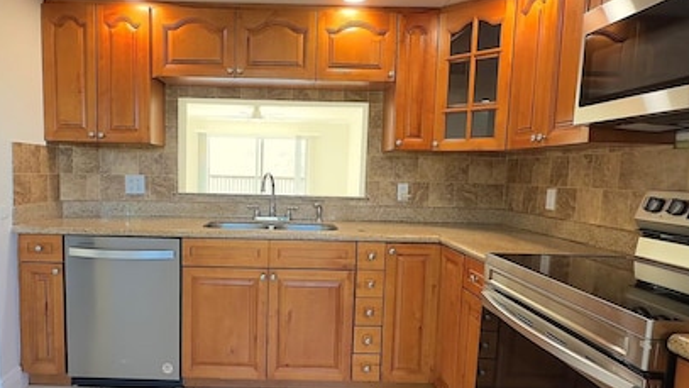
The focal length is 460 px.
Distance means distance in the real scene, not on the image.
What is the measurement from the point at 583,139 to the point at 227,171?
2053mm

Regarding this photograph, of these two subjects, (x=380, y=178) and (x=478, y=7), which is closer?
(x=478, y=7)

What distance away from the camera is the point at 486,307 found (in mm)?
1854

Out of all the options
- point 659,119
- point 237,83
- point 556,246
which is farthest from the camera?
point 237,83

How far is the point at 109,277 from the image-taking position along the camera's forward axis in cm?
229

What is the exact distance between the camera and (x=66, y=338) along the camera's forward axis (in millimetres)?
2287

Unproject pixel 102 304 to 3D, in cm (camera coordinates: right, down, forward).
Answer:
(-129, 59, 230)

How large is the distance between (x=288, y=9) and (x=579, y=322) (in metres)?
2.10

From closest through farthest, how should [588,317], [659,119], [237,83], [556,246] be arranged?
[588,317], [659,119], [556,246], [237,83]

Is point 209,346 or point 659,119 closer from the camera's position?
point 659,119

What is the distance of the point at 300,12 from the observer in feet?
8.57

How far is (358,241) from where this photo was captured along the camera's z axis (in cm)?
244

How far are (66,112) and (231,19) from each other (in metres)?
1.08

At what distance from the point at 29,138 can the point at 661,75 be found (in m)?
2.77

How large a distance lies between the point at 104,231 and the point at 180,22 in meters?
1.22

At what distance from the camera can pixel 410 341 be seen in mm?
2508

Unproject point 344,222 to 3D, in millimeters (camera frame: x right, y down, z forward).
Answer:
(-17, 188, 2984)

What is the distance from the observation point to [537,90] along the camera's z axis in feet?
7.34

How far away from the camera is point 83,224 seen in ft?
7.76

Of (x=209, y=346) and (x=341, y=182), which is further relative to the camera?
(x=341, y=182)

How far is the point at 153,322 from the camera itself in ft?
7.66

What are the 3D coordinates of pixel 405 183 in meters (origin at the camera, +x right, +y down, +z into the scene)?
(0.37, -0.06, 3.08)

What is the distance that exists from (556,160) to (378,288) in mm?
1185
